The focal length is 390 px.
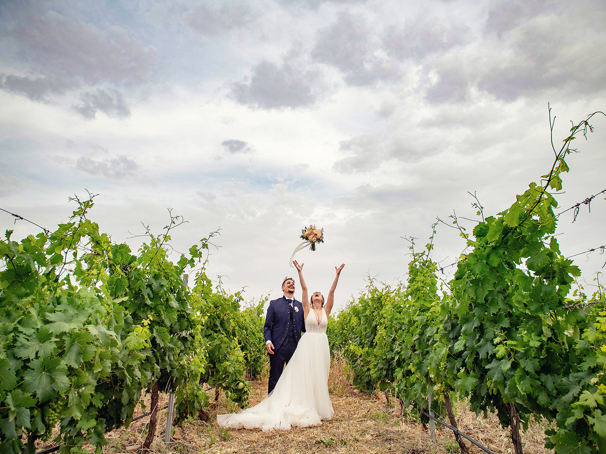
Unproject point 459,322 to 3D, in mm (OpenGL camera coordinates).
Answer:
(1237, -755, -3107)

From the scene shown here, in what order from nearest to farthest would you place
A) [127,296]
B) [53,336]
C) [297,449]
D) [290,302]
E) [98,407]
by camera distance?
[53,336] → [98,407] → [127,296] → [297,449] → [290,302]

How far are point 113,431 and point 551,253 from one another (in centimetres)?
478

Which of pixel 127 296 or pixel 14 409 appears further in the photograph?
pixel 127 296

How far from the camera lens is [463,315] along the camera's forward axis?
3037 mm

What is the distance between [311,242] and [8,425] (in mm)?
6184

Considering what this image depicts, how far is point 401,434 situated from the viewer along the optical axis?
4.96m

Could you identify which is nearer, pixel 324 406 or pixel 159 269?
pixel 159 269

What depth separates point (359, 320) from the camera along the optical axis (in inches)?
332

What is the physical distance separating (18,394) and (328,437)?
3789mm

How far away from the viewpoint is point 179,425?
4.58 meters

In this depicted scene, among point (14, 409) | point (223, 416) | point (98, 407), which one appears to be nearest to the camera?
point (14, 409)

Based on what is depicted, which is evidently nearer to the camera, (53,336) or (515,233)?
(53,336)

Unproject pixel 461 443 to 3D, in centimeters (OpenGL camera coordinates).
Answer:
(160, -218, -395)

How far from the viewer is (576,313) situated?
2487mm

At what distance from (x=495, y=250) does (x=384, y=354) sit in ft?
11.7

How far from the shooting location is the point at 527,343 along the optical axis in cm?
257

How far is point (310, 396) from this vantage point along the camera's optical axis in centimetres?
590

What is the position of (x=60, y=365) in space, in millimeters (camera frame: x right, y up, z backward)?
(-1259, -722, -2057)

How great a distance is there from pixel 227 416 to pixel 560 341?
14.6 ft

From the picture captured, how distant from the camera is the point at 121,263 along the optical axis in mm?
3512

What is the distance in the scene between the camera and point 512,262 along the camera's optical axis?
280cm

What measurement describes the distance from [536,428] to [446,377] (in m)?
2.66
